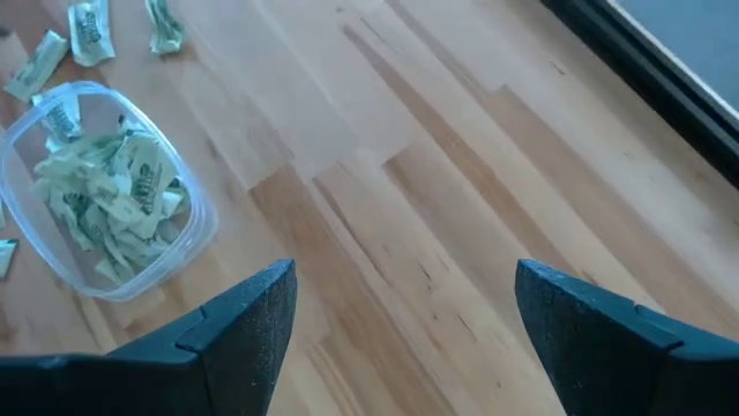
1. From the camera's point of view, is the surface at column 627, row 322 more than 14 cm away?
No.
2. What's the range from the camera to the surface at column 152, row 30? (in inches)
12.4 in.
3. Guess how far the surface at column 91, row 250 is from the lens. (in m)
0.257 m.
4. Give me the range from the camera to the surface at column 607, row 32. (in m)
0.270 m.
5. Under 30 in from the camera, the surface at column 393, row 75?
Yes.
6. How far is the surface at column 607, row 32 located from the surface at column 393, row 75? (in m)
0.159 m.
